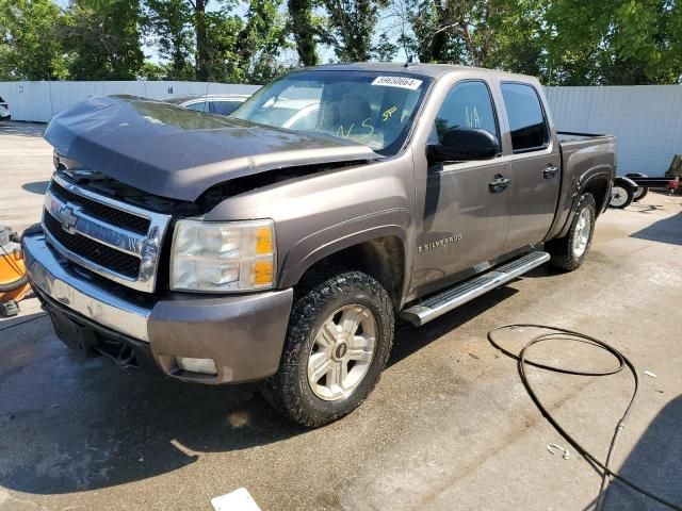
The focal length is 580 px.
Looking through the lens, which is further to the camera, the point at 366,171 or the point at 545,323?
the point at 545,323

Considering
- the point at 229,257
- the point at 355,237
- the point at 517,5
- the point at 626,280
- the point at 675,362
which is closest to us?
the point at 229,257

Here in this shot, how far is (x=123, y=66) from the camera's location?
31906 millimetres

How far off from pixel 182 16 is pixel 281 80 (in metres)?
27.6

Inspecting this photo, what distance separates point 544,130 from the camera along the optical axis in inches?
196

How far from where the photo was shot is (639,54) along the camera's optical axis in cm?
1283

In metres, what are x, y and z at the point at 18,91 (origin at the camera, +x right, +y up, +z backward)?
(-17.17, 8.77, -30.81)

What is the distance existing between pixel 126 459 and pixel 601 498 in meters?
2.30

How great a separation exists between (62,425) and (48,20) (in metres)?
35.4

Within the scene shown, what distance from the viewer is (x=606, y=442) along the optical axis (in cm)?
317

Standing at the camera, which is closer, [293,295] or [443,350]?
[293,295]

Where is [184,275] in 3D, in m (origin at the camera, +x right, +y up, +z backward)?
(-0.67, -0.09, -2.50)

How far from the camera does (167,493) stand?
2652mm

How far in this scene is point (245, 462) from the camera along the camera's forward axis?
9.48ft

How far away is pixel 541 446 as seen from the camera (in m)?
3.11

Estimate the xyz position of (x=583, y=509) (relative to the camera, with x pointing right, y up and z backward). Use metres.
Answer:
(1.12, -1.17, -2.66)

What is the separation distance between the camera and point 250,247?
251 cm

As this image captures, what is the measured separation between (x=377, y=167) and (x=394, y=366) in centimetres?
149

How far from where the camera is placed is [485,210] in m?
4.04

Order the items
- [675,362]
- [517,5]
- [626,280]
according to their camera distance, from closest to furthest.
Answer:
[675,362]
[626,280]
[517,5]

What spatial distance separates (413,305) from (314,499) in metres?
1.55

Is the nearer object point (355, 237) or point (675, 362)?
point (355, 237)

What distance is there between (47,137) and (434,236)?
2280 millimetres
